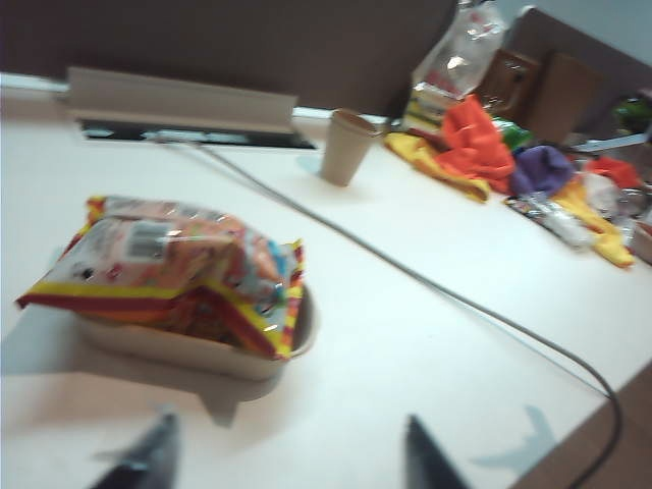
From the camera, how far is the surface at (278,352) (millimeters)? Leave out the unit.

298

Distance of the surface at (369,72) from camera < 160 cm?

yes

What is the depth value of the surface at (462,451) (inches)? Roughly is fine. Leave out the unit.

15

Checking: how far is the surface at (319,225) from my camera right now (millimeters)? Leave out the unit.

600

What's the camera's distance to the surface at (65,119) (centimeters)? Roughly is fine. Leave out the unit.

59

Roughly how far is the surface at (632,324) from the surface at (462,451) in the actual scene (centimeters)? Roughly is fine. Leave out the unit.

46

